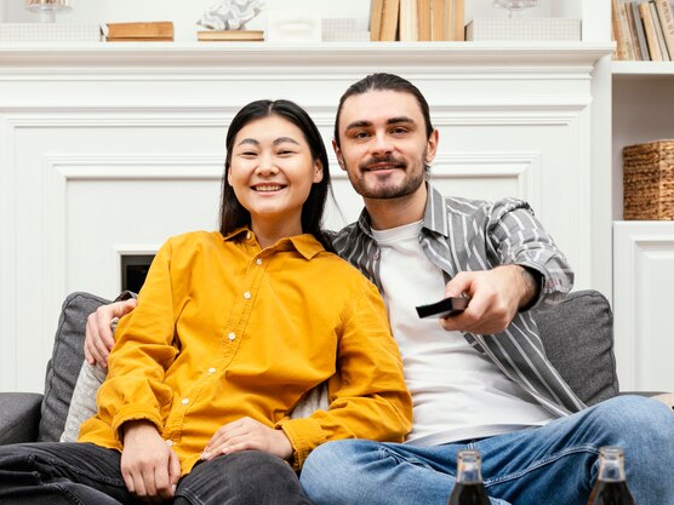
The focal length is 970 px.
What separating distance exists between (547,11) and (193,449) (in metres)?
2.03

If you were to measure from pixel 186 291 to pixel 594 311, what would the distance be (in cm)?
86

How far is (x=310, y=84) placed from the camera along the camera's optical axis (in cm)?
276

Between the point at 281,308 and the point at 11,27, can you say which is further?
the point at 11,27

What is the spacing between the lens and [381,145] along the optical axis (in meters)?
1.88

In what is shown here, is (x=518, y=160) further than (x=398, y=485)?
Yes

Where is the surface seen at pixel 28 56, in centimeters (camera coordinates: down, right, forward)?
(-55, -86, 269)

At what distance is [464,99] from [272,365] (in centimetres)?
131

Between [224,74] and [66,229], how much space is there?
63cm

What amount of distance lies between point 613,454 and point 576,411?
0.80 meters

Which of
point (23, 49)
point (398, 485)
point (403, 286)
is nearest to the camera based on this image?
point (398, 485)

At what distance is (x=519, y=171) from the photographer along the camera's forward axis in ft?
9.18

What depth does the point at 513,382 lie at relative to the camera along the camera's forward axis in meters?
1.83

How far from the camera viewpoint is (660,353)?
113 inches

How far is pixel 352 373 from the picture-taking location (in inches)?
69.4

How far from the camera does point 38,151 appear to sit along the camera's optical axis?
2745mm

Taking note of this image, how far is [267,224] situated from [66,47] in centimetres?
106

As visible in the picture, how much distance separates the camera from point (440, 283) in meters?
1.88

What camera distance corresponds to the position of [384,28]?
9.28ft

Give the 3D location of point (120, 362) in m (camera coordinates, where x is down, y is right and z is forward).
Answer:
(0.19, -0.38, 1.71)

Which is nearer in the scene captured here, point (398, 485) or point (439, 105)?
point (398, 485)

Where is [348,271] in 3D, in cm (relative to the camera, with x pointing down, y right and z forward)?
(4, 2, 188)

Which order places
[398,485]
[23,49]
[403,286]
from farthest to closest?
[23,49] > [403,286] > [398,485]
